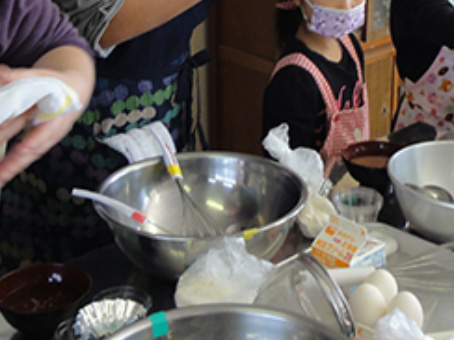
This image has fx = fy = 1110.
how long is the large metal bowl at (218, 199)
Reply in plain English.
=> Estimated 0.27 m.
